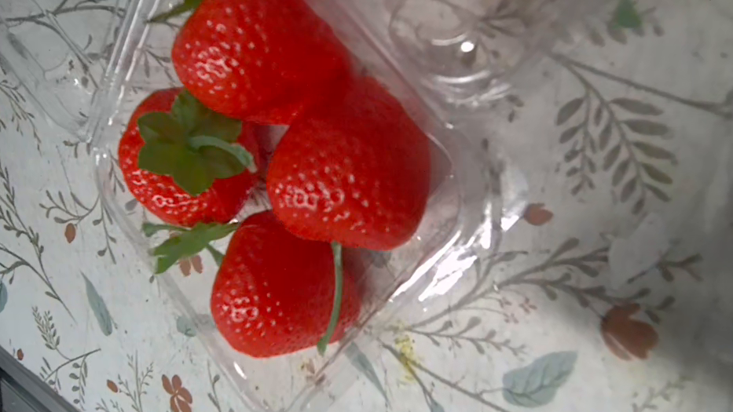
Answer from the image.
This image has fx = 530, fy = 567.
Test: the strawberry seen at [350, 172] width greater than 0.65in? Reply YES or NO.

YES

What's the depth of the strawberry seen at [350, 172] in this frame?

It's roughly 4.8in from the lens.

